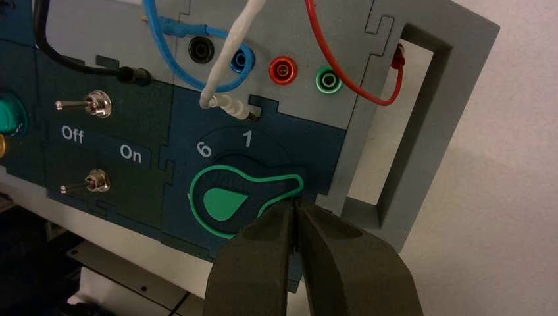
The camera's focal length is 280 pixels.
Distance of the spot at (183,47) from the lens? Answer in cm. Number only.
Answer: 15.0
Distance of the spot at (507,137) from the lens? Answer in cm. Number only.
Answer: 19.9
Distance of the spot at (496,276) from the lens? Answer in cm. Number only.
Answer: 22.8
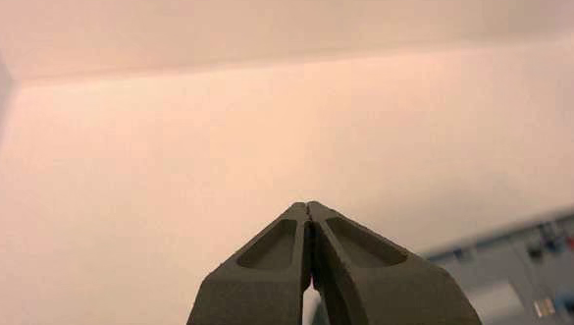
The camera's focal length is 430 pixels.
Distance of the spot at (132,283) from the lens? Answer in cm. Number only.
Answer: 48.5
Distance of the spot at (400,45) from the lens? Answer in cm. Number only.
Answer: 72.1
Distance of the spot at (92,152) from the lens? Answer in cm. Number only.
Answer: 59.1
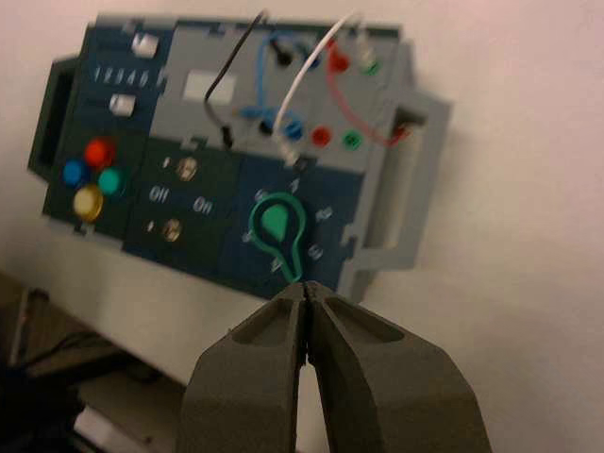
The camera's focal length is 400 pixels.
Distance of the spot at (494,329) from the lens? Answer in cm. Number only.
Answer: 33.4
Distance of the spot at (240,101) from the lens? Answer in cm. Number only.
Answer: 32.7
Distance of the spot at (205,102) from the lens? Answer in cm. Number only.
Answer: 33.8
